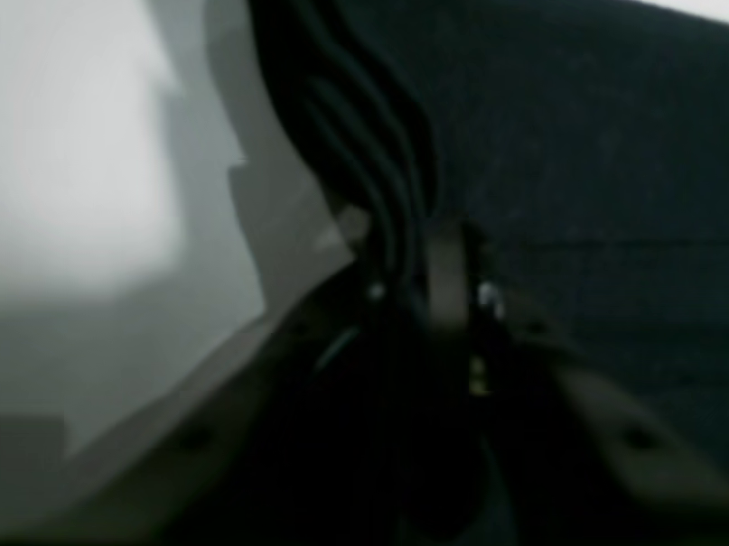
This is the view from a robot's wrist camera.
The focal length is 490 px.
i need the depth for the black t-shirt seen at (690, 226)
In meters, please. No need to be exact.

0.14 m

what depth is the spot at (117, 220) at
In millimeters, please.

117 mm

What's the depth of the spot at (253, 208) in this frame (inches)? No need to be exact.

5 in

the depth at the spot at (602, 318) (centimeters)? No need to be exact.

13 cm

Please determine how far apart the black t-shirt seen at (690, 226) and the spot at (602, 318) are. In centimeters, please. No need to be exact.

4 cm

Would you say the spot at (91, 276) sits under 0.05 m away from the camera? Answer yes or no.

no

